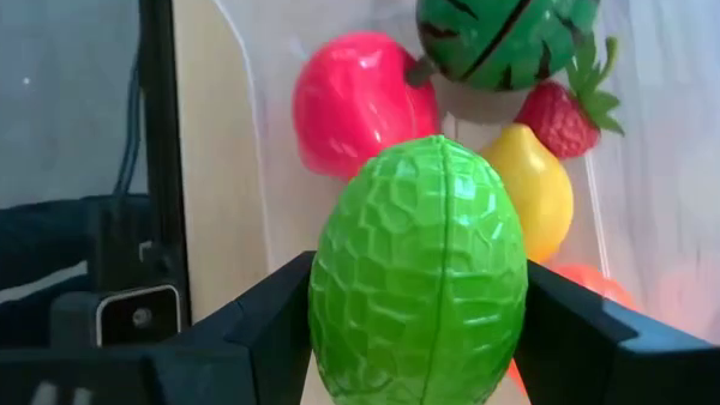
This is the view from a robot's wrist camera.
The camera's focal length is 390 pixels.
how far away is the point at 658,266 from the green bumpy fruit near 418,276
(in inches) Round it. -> 6 inches
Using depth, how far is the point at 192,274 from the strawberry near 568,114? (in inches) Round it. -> 8 inches
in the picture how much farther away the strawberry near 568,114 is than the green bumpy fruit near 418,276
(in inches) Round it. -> 3 inches
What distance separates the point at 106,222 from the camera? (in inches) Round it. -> 7 inches
